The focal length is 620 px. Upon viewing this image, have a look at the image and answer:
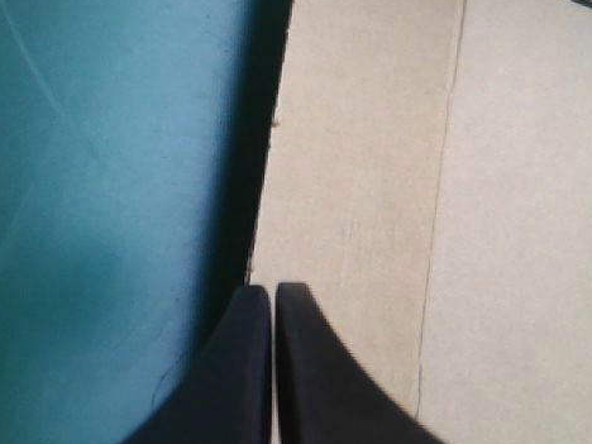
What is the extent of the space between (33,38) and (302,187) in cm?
11.5

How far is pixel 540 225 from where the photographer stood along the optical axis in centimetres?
30.9

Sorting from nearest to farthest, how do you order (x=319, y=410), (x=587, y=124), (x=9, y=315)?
1. (x=319, y=410)
2. (x=9, y=315)
3. (x=587, y=124)

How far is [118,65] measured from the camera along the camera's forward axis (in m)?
0.23

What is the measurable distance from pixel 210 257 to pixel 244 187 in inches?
1.22

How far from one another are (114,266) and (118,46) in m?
0.08

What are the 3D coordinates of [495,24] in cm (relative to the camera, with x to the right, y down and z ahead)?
(9.5, -9.5, 29.9)

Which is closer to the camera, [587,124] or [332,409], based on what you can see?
[332,409]

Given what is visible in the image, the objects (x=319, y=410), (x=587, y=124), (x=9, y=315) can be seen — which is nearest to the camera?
(x=319, y=410)

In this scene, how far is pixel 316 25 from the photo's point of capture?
24.7cm

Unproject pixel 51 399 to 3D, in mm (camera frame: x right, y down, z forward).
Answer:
(-86, 62, 225)

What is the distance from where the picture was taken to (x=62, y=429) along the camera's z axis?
0.23m

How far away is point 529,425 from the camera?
30.5 centimetres

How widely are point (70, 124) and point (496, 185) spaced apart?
0.631 feet

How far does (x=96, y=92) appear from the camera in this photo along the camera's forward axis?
23.0 cm

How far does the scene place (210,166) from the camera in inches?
9.69

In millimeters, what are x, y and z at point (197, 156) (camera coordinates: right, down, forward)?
(-39, -26, 244)

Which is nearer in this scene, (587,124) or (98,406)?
(98,406)

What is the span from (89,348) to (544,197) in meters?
0.22

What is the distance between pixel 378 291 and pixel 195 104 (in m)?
0.11

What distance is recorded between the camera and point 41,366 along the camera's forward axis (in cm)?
22.3

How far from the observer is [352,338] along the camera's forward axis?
10.37 inches

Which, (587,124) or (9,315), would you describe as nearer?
(9,315)
